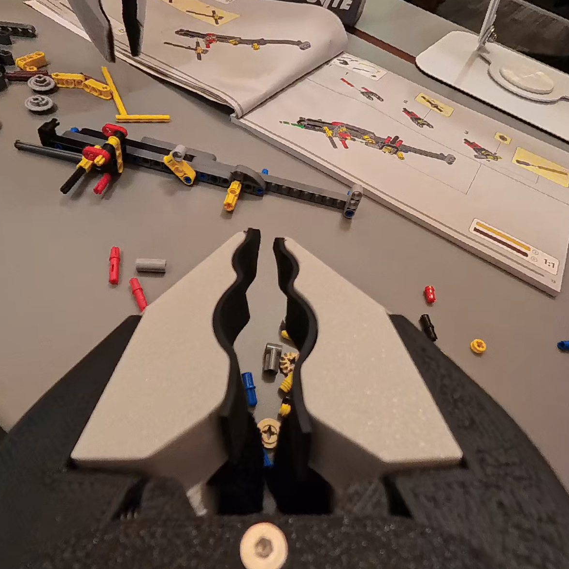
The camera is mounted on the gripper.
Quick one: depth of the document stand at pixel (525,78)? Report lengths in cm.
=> approx. 45.0 cm
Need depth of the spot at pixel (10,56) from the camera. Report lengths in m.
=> approx. 0.300 m
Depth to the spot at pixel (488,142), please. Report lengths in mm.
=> approx. 365 mm
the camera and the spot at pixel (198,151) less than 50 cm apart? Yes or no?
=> yes
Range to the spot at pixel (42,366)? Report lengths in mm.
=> approx. 176 mm
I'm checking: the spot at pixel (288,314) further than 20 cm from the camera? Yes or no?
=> no
